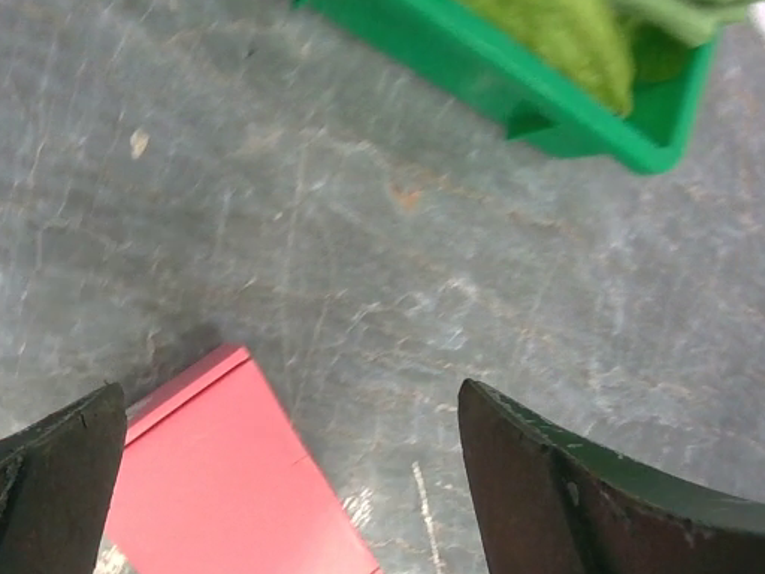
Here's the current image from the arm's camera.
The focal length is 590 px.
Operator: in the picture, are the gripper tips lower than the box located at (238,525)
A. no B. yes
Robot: A
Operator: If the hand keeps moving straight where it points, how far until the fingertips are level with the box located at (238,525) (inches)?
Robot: 0.4 in
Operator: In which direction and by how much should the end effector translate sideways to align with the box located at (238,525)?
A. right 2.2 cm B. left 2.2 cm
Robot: B
